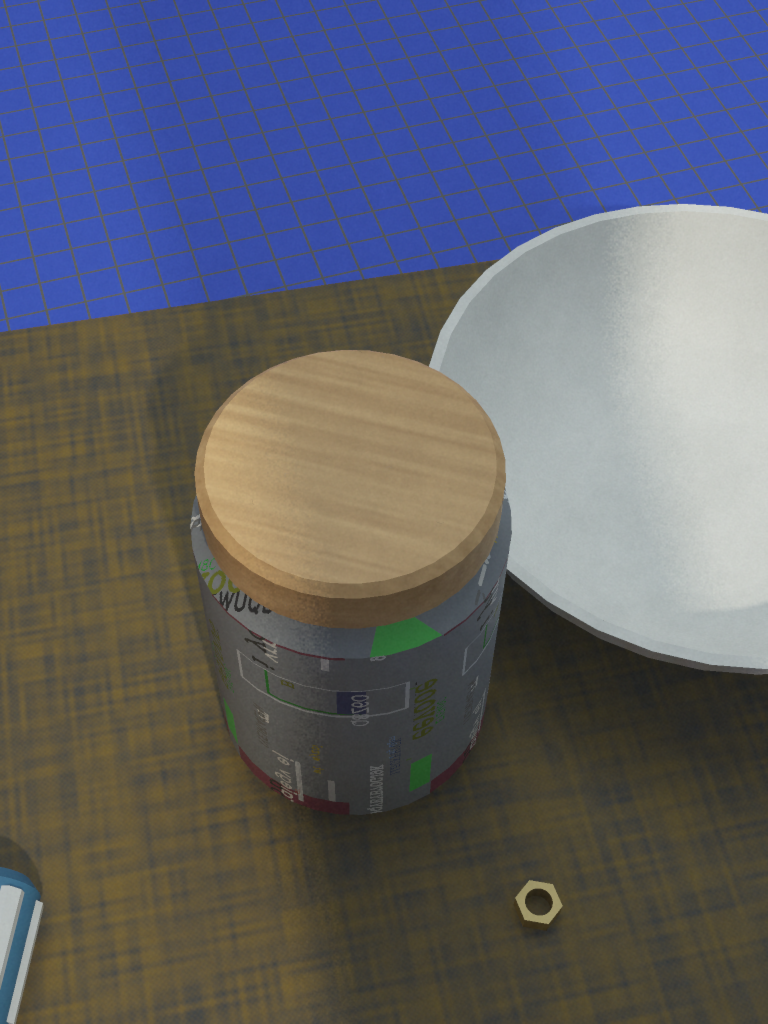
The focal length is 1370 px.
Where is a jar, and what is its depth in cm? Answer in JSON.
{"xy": [352, 575], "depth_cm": 25.6}
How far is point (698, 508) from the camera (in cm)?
38.7
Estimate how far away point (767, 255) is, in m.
0.402
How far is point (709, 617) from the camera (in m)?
0.366
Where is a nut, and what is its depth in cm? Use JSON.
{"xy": [544, 893], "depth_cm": 32.4}
